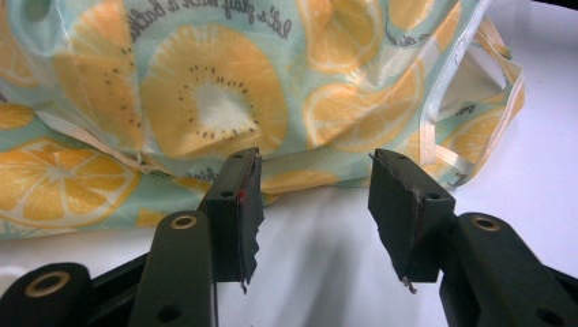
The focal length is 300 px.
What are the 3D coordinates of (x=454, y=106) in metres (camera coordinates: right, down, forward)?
(0.095, -0.033, 0.170)

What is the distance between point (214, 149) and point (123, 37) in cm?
3.9

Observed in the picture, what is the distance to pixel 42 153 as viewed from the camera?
4.23 inches

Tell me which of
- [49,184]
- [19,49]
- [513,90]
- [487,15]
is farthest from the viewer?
[487,15]

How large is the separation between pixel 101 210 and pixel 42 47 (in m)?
0.058

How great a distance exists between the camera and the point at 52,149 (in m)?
0.112

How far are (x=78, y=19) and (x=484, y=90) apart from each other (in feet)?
0.716

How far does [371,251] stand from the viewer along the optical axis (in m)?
0.122

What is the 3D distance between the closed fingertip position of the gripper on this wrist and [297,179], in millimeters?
8

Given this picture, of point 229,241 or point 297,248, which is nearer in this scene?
point 229,241

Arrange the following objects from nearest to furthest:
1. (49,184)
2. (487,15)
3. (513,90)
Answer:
(49,184) < (513,90) < (487,15)

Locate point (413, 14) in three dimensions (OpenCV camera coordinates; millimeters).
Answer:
(47, -57, 111)

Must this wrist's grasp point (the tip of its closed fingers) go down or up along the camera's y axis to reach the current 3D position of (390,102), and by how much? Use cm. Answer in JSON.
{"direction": "up", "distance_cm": 2.3}

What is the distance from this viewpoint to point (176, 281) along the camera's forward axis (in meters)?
0.051

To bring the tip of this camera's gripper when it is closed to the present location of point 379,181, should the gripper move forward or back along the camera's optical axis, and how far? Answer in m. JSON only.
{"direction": "back", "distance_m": 0.030}

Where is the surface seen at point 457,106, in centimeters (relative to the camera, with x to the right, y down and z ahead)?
(9.6, -3.3, 16.8)

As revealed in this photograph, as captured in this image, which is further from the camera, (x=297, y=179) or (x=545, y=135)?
(x=545, y=135)

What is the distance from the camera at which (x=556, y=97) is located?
0.636ft

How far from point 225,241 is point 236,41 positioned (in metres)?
0.059

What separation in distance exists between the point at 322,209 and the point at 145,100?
0.274ft

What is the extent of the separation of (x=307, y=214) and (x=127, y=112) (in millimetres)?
80

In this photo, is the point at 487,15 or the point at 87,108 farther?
the point at 487,15

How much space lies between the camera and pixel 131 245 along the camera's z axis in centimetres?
11.6

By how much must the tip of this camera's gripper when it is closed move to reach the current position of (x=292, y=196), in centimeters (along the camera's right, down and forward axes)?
(-0.8, 1.3, 2.4)

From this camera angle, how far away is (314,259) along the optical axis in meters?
0.118

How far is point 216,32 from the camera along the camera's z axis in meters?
0.087

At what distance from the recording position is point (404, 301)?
0.110m
